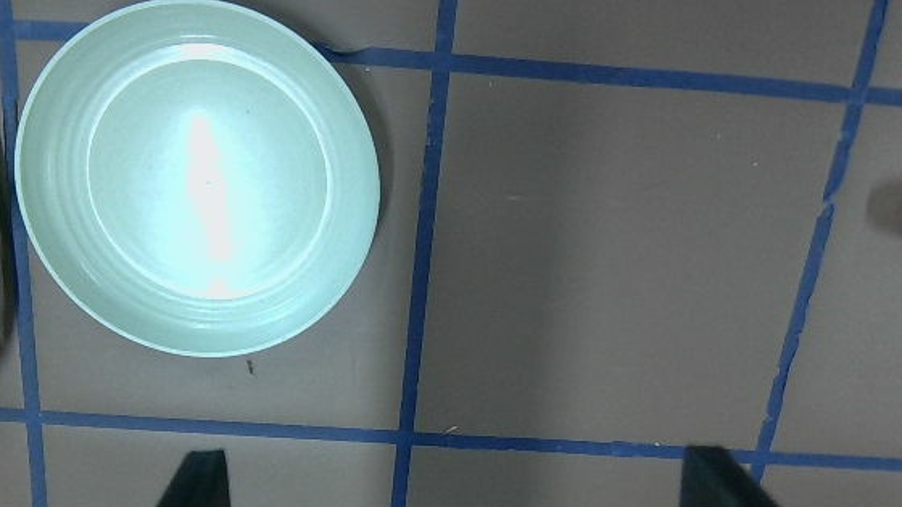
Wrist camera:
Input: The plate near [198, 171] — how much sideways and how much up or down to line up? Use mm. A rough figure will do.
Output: 131mm left; 44mm up
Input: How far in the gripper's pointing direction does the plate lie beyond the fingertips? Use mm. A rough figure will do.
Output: 279mm
